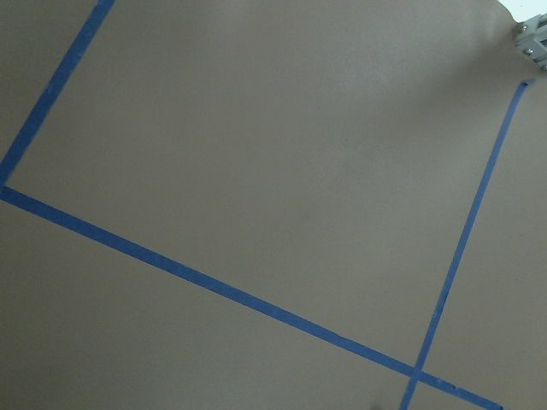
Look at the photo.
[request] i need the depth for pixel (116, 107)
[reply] Looks like 303 mm.
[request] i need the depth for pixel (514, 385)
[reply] Looks like 436 mm.
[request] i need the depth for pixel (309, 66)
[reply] Looks like 359 mm.
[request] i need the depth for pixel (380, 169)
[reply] Looks like 382 mm.
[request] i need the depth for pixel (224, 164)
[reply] Looks like 331 mm.
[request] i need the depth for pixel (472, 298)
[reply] Looks like 417 mm.
